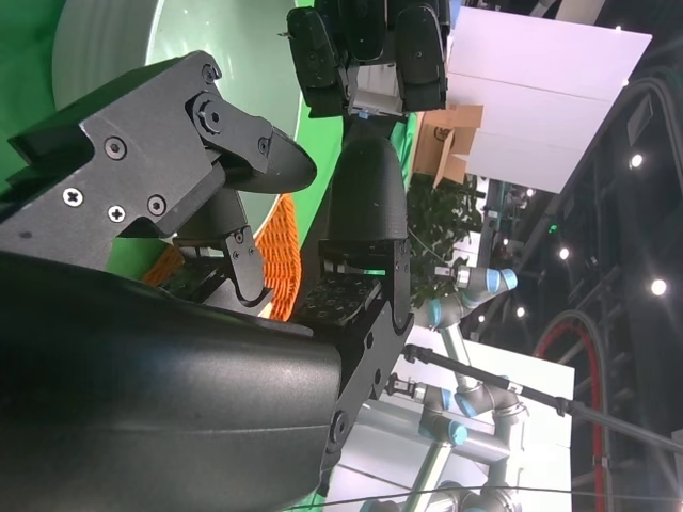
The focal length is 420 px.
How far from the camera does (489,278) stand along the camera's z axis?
1.31 meters

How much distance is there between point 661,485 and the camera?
10.216ft

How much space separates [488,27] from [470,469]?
2.12 meters

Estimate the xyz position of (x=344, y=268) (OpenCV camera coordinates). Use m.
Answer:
(-0.001, 0.005, 0.153)

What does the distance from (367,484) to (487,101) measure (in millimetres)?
2151

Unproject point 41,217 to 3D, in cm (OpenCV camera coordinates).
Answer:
(-5.6, -0.7, 7.5)

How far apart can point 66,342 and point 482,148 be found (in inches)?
114.08

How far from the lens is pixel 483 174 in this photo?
2.87 meters

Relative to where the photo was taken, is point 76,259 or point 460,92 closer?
point 76,259

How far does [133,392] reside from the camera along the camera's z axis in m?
0.06

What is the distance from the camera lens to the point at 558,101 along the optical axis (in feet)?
7.72

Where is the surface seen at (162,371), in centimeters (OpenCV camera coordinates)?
(-3.0, 1.9, 6.6)

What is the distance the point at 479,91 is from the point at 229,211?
2.58 metres

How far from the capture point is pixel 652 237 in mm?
3744

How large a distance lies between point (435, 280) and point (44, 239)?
4.385ft

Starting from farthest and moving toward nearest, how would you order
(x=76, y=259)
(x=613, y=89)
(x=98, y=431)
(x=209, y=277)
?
(x=613, y=89)
(x=209, y=277)
(x=76, y=259)
(x=98, y=431)

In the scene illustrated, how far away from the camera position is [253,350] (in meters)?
0.08

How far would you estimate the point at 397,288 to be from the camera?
0.489 feet

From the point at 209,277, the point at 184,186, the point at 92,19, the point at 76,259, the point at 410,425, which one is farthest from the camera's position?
the point at 410,425

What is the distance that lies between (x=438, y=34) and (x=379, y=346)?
0.723ft

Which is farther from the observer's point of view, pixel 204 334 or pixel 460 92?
pixel 460 92

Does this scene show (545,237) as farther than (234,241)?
Yes

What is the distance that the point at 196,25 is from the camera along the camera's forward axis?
0.32 metres
